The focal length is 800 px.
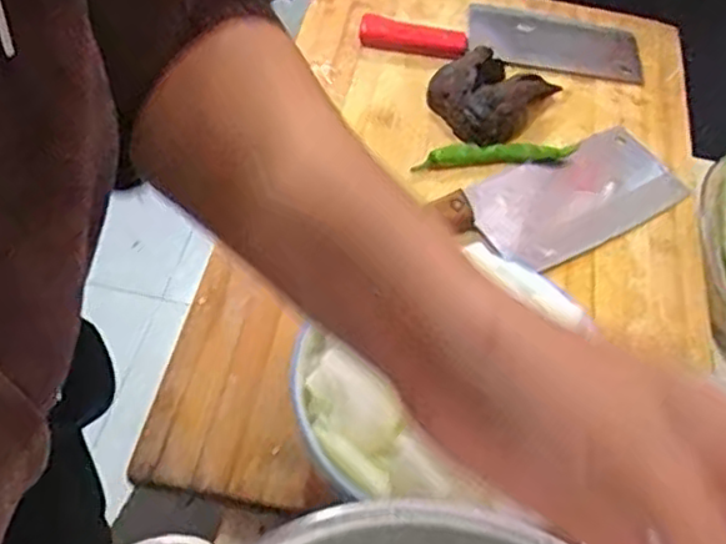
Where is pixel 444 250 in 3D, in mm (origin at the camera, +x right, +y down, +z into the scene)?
(23, -6, 224)

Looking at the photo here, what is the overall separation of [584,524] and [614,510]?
0.057 ft

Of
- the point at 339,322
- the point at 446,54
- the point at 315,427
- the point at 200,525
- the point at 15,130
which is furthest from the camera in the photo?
the point at 200,525

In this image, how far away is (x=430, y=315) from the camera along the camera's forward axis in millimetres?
214

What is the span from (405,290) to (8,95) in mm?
116

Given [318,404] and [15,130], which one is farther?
[318,404]

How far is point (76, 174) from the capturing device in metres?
0.224

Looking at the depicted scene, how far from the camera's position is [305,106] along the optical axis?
27.4 cm

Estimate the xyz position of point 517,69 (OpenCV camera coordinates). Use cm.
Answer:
(13.9, -18.1, 70.6)

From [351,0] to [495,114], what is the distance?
0.200 meters

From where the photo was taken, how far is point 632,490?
19.2cm

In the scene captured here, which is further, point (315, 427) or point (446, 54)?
point (446, 54)

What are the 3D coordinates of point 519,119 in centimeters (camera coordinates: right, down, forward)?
(13.1, -12.9, 66.5)

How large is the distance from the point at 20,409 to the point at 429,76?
1.833ft

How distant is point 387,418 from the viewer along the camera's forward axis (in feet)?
1.373

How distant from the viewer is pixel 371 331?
229 mm

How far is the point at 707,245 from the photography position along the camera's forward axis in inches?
23.86

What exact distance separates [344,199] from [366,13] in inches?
21.05

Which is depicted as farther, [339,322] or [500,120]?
[500,120]

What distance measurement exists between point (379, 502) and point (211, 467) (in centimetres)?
12.9

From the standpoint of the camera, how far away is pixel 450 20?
2.418ft

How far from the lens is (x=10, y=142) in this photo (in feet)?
0.691

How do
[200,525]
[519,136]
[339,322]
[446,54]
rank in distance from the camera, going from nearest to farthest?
[339,322], [519,136], [446,54], [200,525]
